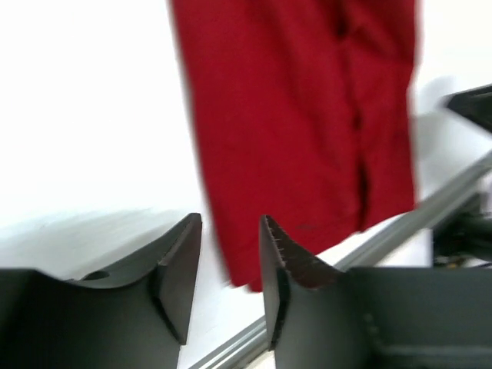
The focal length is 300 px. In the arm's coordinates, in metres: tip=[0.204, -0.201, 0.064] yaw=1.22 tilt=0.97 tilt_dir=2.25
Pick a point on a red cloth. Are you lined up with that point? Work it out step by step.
Red cloth: at (297, 82)
Spot straight below the gripper: (181, 206)
Error right in the picture ≈ 0.097 m
Error up in the picture ≈ 0.089 m
Picture right, in the arm's axes = (cos(yaw), sin(yaw)) = (cos(1.22), sin(1.22)) = (0.344, 0.939)
Picture up, in the arm's axes = (-sin(yaw), cos(yaw)) = (-0.939, 0.344)
Move = error right × picture right + error up × picture up = 0.097 × (0.344, 0.939) + 0.089 × (-0.939, 0.344) = (-0.050, 0.122) m
Target = tip + move = (0.204, -0.201) + (-0.050, 0.122) = (0.154, -0.079) m
Length of the move = √((-0.050)² + 0.122²) = 0.132 m
Lined up (within 0.02 m)? 0.132 ≥ 0.02, so no
